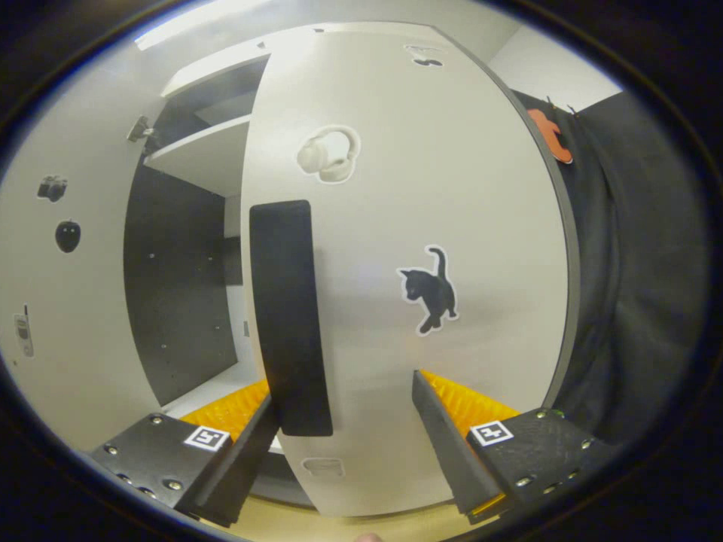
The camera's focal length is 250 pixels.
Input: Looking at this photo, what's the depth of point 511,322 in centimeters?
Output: 15.1 cm
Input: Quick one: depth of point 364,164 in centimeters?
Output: 15.0 cm
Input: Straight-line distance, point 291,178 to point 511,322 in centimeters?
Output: 19.7 cm
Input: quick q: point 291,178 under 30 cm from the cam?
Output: yes
